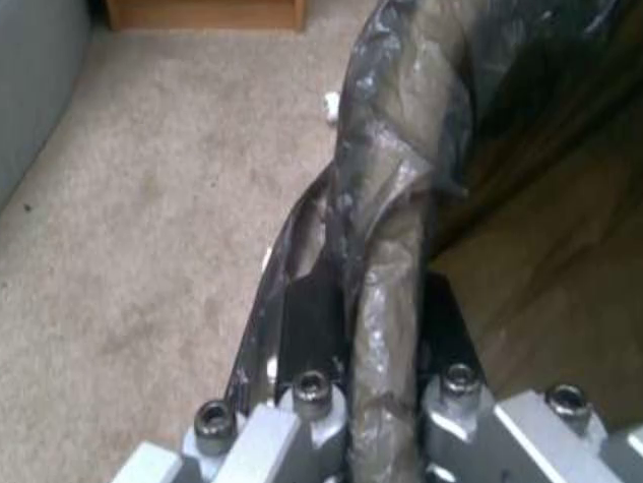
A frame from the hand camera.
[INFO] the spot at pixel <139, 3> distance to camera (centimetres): 102
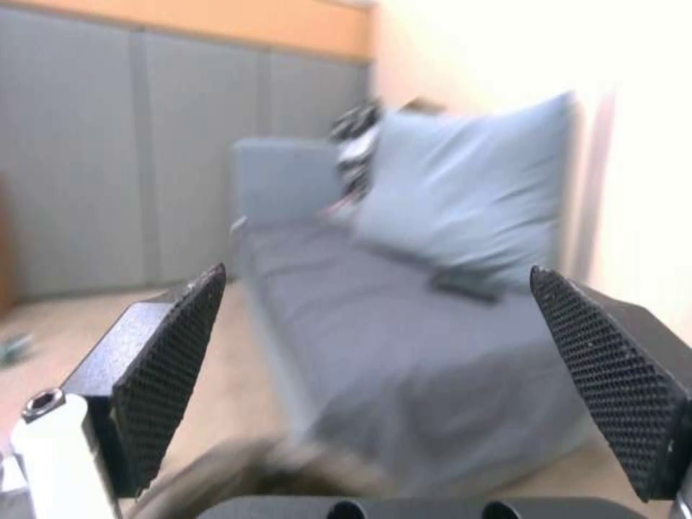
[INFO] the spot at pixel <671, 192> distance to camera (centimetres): 75
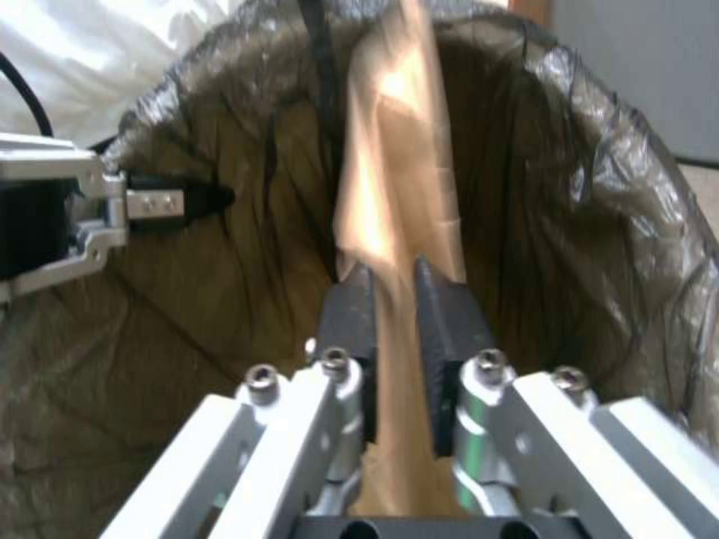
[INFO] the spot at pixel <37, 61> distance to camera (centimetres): 47
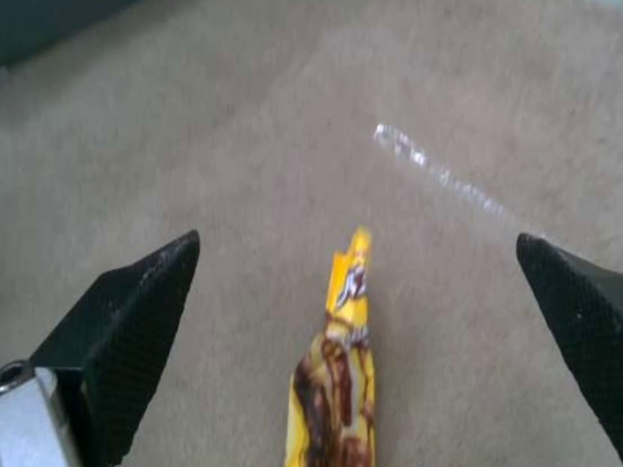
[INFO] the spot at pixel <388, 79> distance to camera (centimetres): 46
